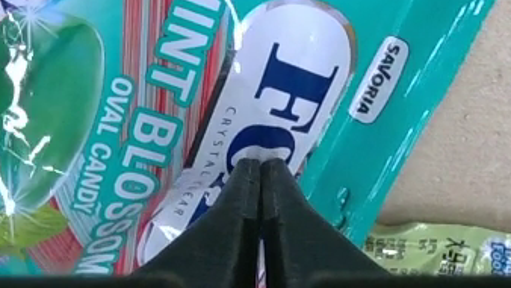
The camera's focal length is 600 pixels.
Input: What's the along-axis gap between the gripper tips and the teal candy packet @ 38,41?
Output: The teal candy packet @ 38,41 is 1.0 centimetres ahead.
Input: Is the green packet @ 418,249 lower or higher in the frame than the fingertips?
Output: In the frame, the green packet @ 418,249 appears lower than the fingertips.
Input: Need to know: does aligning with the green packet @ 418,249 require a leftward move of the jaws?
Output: no
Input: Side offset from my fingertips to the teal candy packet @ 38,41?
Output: That's 4.8 centimetres left.
